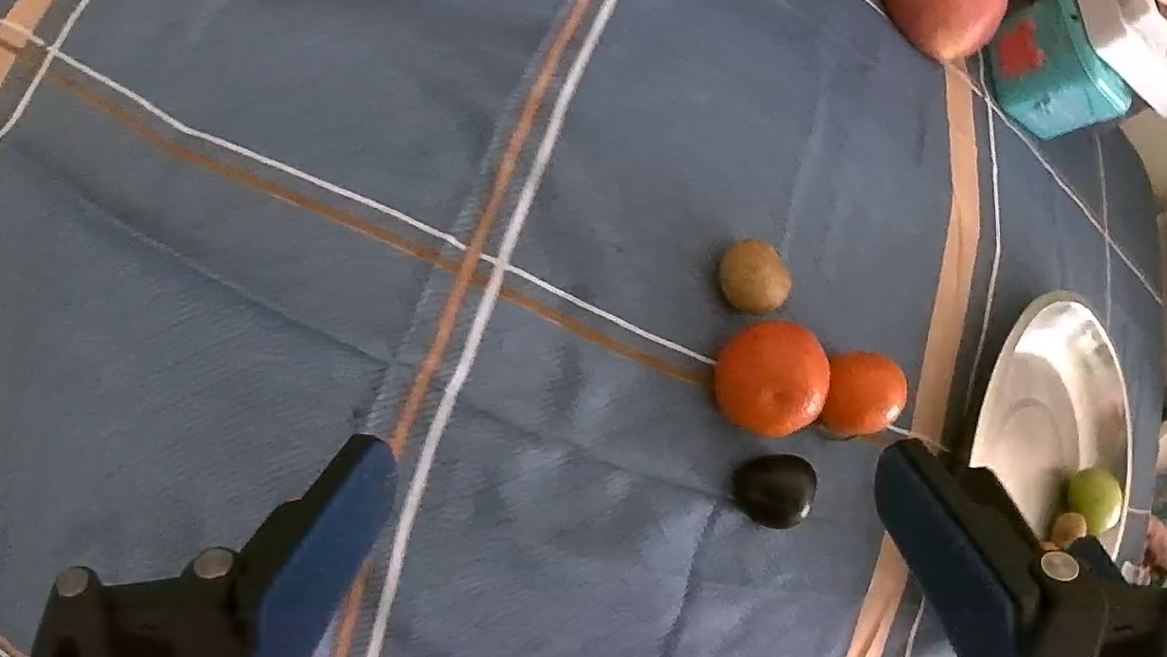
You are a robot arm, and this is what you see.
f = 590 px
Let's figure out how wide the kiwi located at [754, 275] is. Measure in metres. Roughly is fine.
Around 0.03 metres, I'd say.

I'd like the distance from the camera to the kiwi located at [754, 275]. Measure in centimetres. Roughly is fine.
The depth is 20 centimetres.

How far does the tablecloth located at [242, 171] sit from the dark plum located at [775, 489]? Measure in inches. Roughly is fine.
Straight line: 8 inches.

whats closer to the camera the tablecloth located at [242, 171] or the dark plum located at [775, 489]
That would be the tablecloth.

